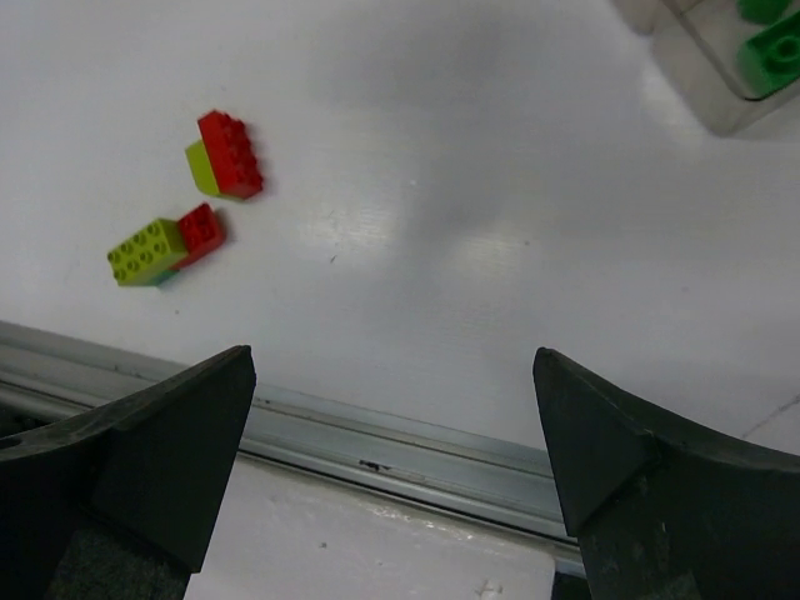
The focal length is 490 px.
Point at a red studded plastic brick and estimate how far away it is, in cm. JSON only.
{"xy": [234, 165], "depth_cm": 37.2}
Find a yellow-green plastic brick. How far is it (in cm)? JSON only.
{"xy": [198, 159], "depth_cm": 38.0}
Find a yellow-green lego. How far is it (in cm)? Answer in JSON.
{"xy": [154, 249], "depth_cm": 38.4}
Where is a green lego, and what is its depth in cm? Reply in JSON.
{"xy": [768, 59], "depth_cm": 26.3}
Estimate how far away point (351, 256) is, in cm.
37.2
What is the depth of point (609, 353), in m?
0.313
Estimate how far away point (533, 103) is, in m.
0.325
